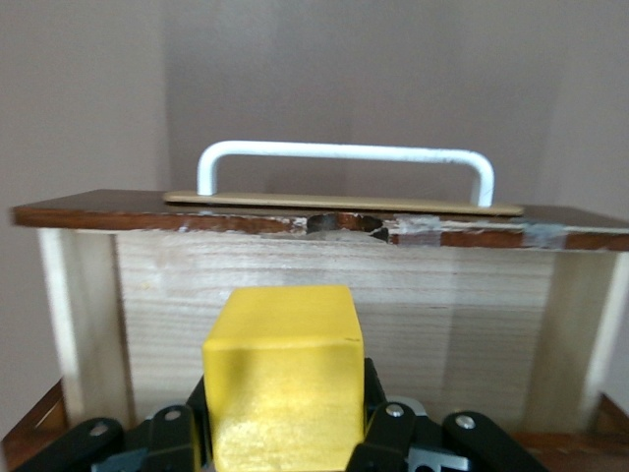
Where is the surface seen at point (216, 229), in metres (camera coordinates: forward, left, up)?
(0.178, 0.047, 0.004)

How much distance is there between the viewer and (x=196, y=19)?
1.038 feet

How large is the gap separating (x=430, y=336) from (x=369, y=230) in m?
0.122

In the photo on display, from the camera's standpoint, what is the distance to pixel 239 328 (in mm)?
124

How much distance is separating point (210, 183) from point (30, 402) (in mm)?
388

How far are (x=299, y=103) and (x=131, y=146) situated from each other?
0.159m

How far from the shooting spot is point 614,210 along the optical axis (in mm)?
374

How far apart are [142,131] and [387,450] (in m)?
0.342

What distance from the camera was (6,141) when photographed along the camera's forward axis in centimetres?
34.3

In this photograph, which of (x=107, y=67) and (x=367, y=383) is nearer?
(x=367, y=383)

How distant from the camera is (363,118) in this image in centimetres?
34.3

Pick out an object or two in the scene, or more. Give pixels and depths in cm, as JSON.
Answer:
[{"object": "yellow block", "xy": [282, 384], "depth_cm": 11.6}, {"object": "handle", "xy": [344, 151], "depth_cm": 20.3}]

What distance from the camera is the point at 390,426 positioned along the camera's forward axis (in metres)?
0.107

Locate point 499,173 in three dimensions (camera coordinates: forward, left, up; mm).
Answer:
(360, -174, 61)

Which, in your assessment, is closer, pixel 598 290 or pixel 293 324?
pixel 293 324

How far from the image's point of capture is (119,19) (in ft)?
1.035

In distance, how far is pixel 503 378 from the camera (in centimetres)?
28.2
